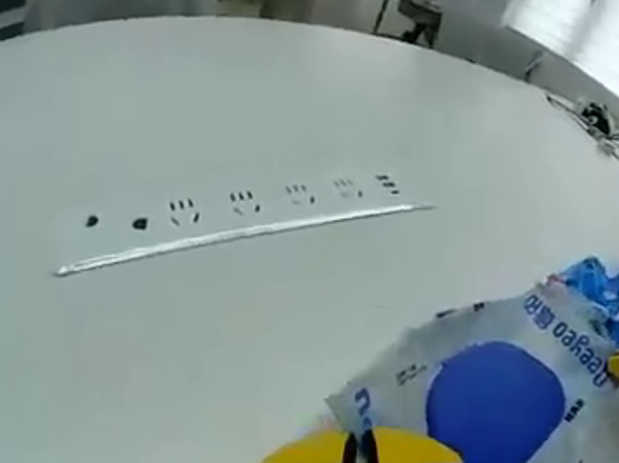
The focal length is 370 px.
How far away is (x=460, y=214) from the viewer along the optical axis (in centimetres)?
30.9

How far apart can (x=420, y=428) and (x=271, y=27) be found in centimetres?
71.7

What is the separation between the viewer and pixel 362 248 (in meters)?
0.245

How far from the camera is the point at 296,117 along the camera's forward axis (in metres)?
0.363

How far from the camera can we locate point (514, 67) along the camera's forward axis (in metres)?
1.315

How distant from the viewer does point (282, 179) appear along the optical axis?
28.0 centimetres

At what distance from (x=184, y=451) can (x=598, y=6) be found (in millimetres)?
2683

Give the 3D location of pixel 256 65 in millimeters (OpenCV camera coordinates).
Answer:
(-76, -221, 455)

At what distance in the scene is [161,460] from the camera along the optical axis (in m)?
0.124

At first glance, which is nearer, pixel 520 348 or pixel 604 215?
pixel 520 348

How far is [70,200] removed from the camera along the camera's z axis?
0.216 metres

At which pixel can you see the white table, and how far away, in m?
[56,360], 0.141 m

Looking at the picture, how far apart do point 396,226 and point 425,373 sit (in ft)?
0.435

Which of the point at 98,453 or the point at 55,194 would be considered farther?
the point at 55,194

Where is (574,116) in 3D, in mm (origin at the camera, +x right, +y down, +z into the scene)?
(949, -461, 1058)

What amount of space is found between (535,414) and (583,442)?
4.8 cm

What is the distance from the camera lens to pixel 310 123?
1.186 ft

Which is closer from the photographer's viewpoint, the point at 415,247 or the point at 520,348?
the point at 520,348
